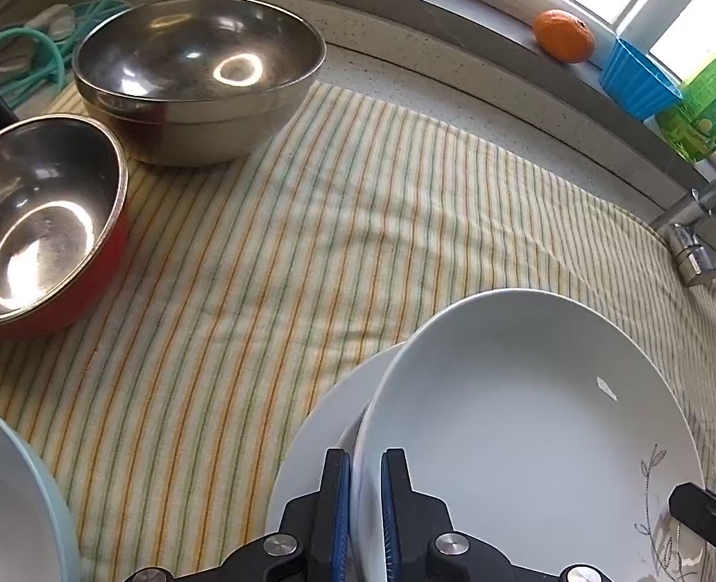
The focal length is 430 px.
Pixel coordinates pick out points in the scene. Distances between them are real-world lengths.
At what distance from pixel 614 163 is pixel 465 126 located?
0.778ft

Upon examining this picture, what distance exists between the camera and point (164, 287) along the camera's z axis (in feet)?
0.65

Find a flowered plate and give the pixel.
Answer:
[325,445]

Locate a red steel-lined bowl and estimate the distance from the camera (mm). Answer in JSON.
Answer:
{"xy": [19, 230], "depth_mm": 169}

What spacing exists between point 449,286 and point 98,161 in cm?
20.3

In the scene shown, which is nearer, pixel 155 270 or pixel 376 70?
pixel 155 270

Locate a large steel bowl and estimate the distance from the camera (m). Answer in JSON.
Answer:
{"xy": [200, 77], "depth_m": 0.239}

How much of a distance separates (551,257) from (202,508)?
274 mm

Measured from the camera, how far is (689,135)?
0.43 meters

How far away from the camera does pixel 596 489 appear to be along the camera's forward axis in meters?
0.16

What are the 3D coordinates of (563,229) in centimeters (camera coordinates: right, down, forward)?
(16.8, -5.5, 32.3)

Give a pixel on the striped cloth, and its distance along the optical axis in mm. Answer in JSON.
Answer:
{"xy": [304, 223], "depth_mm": 237}

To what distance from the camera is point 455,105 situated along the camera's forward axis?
0.43 metres

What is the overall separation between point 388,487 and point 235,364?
0.382ft

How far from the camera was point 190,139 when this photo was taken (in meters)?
0.19

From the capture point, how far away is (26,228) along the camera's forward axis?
0.561 feet

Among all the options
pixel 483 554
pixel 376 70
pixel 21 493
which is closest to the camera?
pixel 483 554

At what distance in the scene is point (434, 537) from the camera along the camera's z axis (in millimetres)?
75

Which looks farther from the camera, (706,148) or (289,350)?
(706,148)

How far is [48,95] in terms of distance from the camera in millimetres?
279

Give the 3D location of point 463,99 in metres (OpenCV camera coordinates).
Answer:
(0.117, -0.221, 0.444)
